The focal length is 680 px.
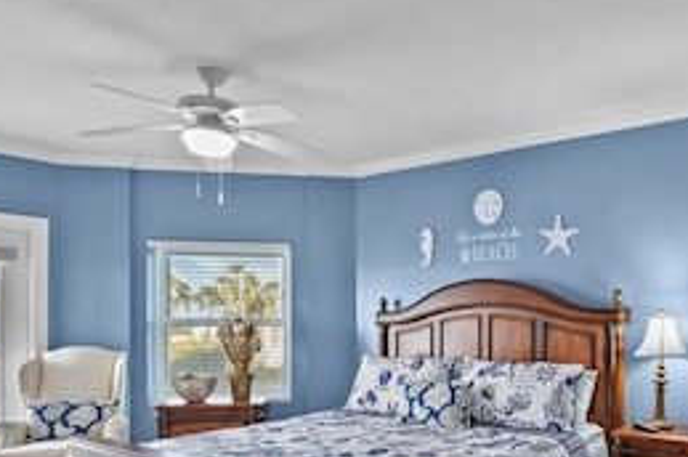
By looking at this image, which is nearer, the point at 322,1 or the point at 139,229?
the point at 322,1

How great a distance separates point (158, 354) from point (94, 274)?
75 centimetres

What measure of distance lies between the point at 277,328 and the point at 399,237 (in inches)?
49.5

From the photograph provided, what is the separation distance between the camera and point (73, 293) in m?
5.65

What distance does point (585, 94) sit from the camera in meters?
3.81

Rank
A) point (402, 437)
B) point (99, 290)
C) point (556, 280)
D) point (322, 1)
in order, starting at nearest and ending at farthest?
point (322, 1) → point (402, 437) → point (556, 280) → point (99, 290)

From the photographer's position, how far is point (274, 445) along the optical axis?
133 inches

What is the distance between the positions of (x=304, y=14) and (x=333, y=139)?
6.53 ft

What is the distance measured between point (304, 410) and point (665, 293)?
3068mm

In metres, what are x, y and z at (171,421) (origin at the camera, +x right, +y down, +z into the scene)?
(-1.16, 1.39, 5.02)

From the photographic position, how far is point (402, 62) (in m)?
3.54

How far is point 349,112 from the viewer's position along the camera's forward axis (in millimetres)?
4414

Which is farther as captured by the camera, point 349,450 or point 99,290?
point 99,290

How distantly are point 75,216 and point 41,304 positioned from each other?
2.31 ft

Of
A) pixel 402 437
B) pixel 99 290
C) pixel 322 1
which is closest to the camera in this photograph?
pixel 322 1

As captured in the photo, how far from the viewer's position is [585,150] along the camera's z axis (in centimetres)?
430

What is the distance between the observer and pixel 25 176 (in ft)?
18.4

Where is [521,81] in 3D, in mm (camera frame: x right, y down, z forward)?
(985, -781, 3678)

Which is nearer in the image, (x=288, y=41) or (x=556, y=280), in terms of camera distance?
(x=288, y=41)

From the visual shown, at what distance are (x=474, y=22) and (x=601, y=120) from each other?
1577 mm

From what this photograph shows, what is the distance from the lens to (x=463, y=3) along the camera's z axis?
9.42 feet

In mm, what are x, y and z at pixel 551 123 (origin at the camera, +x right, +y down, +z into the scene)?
(1380, -680, 4389)

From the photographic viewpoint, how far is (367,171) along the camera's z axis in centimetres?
572
